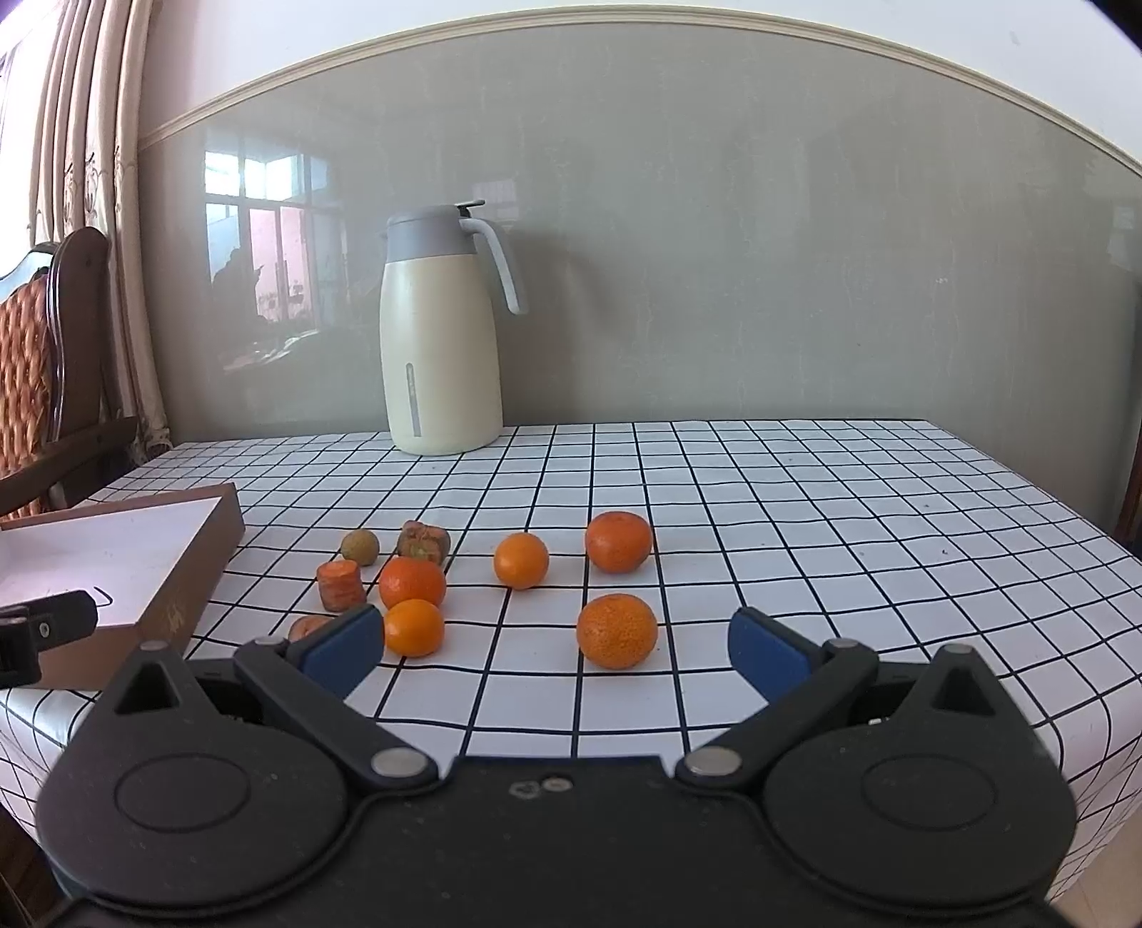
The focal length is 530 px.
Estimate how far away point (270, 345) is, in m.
0.688
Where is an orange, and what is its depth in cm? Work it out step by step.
Position in the image: (616, 629)
Edges: (576, 631), (657, 631)
Apparent size = 657 - 576 = 81 px
Real size ~ 3.9 cm
Depth = focal length * real size / apparent size = 530 * 3.9 / 81 = 25.5 cm
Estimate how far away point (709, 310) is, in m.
0.630
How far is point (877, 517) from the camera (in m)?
0.384
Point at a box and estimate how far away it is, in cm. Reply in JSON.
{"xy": [152, 559], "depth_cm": 36.0}
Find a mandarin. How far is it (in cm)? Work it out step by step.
Position in the image: (406, 578)
Edges: (378, 583), (445, 579)
Apparent size = sqrt((445 - 378)**2 + (583 - 579)**2) = 67 px
Real size ~ 3.9 cm
Depth = focal length * real size / apparent size = 530 * 3.9 / 67 = 30.9 cm
